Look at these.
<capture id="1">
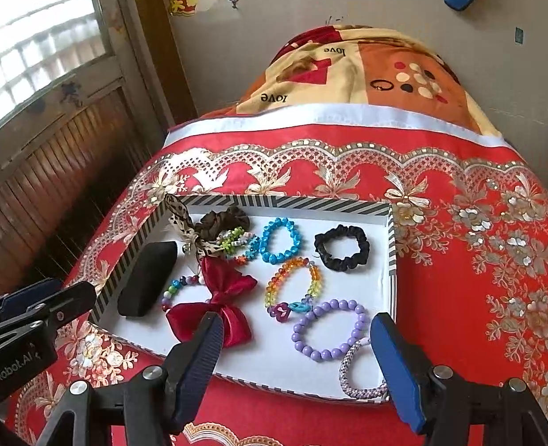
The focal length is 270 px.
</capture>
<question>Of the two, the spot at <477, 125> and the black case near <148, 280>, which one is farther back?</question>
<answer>The spot at <477, 125>, I'd say.</answer>
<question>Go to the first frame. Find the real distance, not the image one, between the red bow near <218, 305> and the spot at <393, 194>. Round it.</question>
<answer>About 11 inches, straight-line.</answer>
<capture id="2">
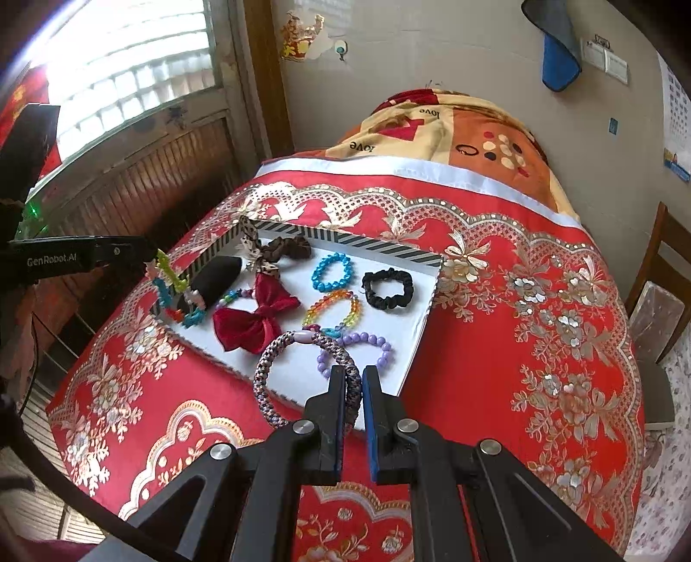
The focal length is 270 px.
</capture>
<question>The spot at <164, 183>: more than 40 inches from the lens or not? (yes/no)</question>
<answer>No.</answer>
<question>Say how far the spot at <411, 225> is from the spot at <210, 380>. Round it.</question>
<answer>Estimated: 14 inches.</answer>
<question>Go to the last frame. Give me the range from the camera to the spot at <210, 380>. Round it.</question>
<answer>Maybe 10 inches.</answer>
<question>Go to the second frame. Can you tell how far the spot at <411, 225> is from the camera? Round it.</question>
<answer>Its depth is about 16 inches.</answer>
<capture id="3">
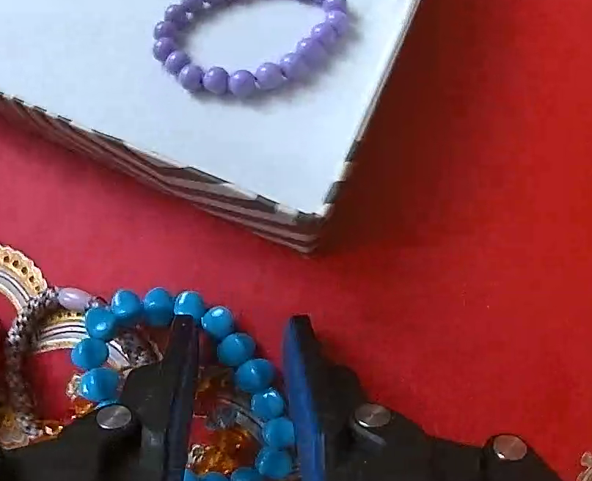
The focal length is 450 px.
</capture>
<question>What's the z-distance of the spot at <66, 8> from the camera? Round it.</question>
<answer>I'd say 7 inches.</answer>
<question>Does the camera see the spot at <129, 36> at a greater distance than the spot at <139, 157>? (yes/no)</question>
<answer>Yes.</answer>
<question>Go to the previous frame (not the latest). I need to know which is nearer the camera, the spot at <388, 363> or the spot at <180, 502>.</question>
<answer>Should be the spot at <180, 502>.</answer>
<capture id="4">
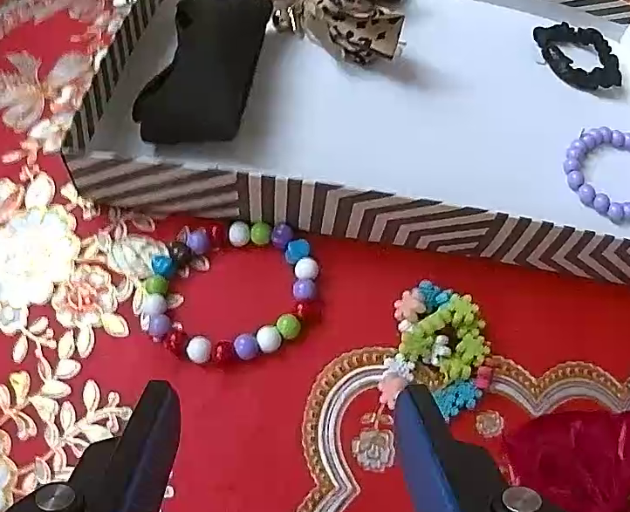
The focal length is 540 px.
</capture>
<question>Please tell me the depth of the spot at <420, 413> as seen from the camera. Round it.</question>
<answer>4 inches from the camera.</answer>
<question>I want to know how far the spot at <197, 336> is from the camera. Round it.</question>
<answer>The camera is 8 inches from the spot at <197, 336>.</answer>
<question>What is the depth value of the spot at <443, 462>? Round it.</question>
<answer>Approximately 4 inches.</answer>
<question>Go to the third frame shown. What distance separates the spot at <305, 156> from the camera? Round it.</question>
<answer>Close to 6 inches.</answer>
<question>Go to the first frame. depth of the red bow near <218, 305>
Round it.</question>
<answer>10 inches or so.</answer>
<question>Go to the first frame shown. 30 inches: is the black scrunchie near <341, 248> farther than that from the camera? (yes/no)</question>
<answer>No.</answer>
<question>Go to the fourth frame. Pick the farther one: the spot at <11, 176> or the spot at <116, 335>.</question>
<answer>It's the spot at <11, 176>.</answer>
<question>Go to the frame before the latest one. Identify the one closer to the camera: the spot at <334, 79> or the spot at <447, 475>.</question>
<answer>The spot at <447, 475> is nearer.</answer>
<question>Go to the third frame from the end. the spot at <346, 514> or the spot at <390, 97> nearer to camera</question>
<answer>the spot at <346, 514></answer>
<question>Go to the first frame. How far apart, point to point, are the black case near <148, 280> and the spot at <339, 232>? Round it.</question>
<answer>approx 9 inches</answer>
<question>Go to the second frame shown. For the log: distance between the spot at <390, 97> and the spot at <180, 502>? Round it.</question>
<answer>~33 inches</answer>
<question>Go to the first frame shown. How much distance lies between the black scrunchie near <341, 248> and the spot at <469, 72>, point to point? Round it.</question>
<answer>Looks like 27 inches.</answer>
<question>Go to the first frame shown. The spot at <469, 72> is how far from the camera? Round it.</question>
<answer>Approximately 21 inches.</answer>
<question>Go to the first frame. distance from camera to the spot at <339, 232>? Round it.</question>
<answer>The depth is 13 inches.</answer>
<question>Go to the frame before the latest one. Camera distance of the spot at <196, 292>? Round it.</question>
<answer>I'd say 5 inches.</answer>
